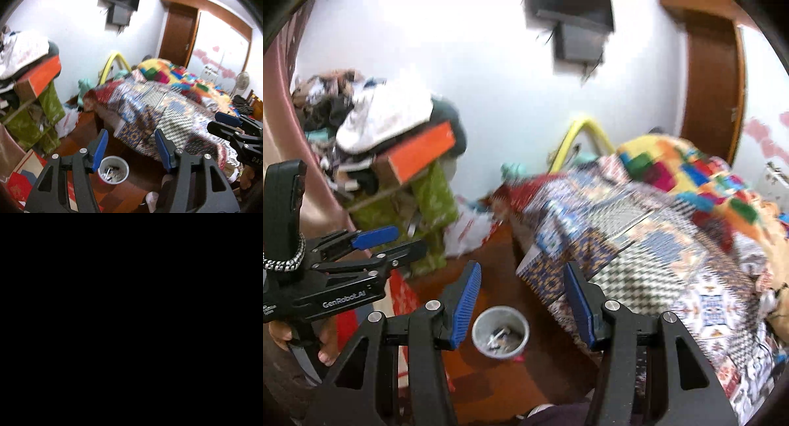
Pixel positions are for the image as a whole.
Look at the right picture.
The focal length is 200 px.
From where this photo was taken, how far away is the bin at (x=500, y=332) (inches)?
The depth is 27.8 in.
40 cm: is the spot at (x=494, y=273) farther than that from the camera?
Yes.
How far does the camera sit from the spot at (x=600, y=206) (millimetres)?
It's 564 mm away.
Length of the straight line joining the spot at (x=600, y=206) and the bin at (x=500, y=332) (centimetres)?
Just about 59.8 cm.
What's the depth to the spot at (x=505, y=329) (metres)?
About 0.717 m from the camera.
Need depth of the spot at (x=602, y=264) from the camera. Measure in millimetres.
It's roughly 438 mm from the lens.
